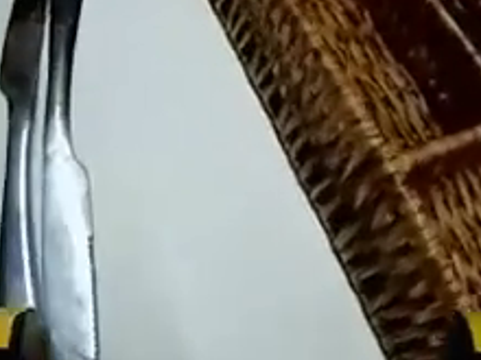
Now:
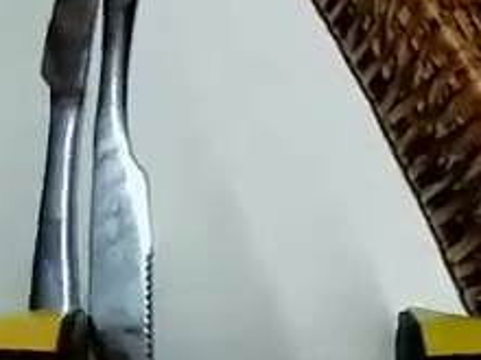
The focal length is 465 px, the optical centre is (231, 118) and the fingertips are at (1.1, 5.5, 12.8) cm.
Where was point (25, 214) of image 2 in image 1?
out of view
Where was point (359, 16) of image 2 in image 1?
[262, 45]
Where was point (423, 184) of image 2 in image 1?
[311, 183]
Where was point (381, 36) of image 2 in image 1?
[279, 61]
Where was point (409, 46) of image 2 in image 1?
[300, 70]
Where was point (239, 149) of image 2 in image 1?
[160, 155]
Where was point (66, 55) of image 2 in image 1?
[20, 70]
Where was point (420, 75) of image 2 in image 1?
[308, 93]
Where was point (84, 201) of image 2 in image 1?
[36, 204]
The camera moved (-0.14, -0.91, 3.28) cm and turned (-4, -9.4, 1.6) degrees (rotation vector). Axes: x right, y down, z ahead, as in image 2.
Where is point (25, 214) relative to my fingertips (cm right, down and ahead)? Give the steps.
In image 1: out of view, so can't triangulate
Depth ≈ 13.9 cm
Right of the camera ≈ -6.8 cm
Down from the camera ≈ 3.2 cm
Offset = (right, down, depth) − fingertips = (-6.8, 3.2, 13.9) − (1.1, 5.5, 12.8) = (-7.9, -2.3, 1.1) cm
Between the fingers? no
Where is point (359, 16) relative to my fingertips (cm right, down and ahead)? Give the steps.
In image 1: (262, 45)
Lens distortion: too large to triangulate
Depth ≈ 16.0 cm
Right of the camera ≈ 4.6 cm
Down from the camera ≈ -3.7 cm
Offset = (right, down, depth) − fingertips = (4.6, -3.7, 16.0) − (1.1, 5.5, 12.8) = (3.5, -9.2, 3.2) cm
Between the fingers? no
